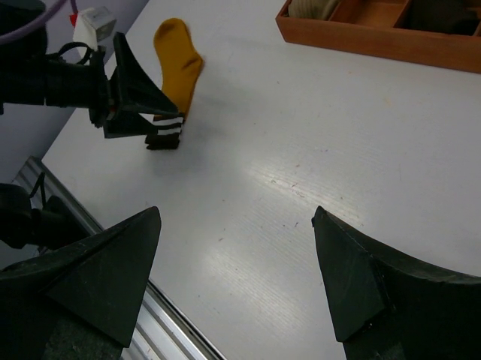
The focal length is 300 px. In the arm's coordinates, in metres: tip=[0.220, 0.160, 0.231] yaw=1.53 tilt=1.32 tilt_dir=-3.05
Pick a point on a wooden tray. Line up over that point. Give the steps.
Wooden tray: at (361, 26)
Where the gripper would land: (334, 266)
Gap right in the picture ≈ 0.079 m
Gap up in the picture ≈ 0.280 m
Picture right, in the arm's axes = (cos(yaw), sin(yaw)) = (cos(1.53), sin(1.53)) = (0.041, 0.999)
Picture up, in the arm's axes = (-sin(yaw), cos(yaw)) = (-0.999, 0.041)
Move = gap right × picture right + gap up × picture up = 0.079 × (0.041, 0.999) + 0.280 × (-0.999, 0.041) = (-0.276, 0.090) m
Target = tip + move = (0.220, 0.160) + (-0.276, 0.090) = (-0.056, 0.250) m
Length of the move = √((-0.276)² + 0.090²) = 0.290 m
Lined up already (within 0.02 m)? 0.290 ≥ 0.02, so no
